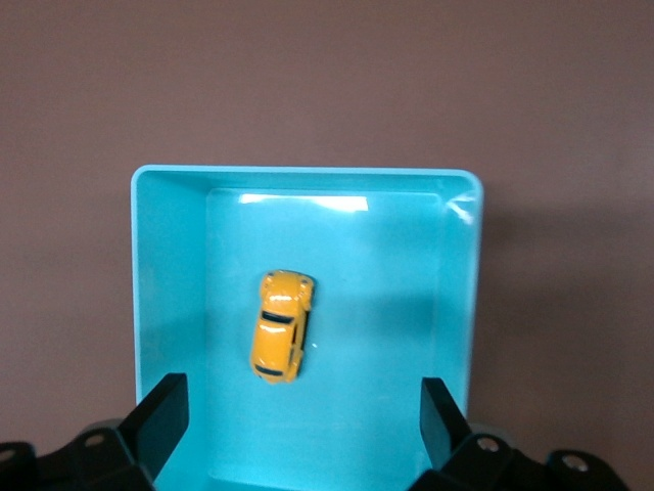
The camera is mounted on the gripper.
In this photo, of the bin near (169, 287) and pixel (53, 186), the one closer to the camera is the bin near (169, 287).
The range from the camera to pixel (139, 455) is 4.5 inches.
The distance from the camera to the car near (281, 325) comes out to 13.6 inches.
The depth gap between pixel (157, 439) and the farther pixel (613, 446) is 9.0 inches.
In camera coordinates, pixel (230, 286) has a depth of 15.3 inches.
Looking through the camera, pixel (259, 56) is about 14.2 inches away.
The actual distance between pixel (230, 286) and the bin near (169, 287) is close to 2.7 inches.
